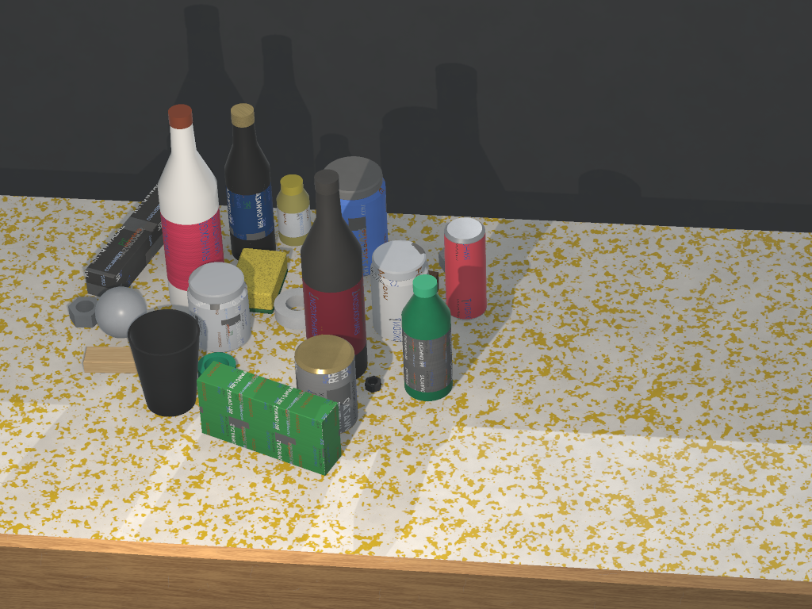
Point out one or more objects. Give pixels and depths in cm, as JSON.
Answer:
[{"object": "nut", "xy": [371, 386], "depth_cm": 365.3}, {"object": "bottle", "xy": [187, 208], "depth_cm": 367.7}]

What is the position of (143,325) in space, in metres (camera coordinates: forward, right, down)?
(3.619, -0.328, 0.026)

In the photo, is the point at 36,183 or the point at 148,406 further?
the point at 36,183

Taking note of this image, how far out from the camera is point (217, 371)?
11.692 feet

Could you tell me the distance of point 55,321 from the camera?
149.12 inches

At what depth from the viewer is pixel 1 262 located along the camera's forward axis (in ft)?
12.750

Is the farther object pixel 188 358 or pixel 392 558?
pixel 188 358

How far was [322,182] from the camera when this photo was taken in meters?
3.502

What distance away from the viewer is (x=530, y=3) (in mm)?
4050

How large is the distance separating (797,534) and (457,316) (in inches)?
22.49

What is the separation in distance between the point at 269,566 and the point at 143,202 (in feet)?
2.842

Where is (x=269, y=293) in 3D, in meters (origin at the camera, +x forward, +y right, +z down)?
(3.765, -0.178, -0.014)

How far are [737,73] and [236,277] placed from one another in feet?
2.754

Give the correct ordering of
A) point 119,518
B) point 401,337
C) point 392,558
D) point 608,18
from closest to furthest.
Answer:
1. point 392,558
2. point 119,518
3. point 401,337
4. point 608,18

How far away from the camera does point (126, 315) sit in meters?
3.714

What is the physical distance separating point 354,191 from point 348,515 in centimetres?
47.7

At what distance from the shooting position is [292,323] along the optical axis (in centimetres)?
375.3

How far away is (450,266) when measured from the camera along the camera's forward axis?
3.712 metres
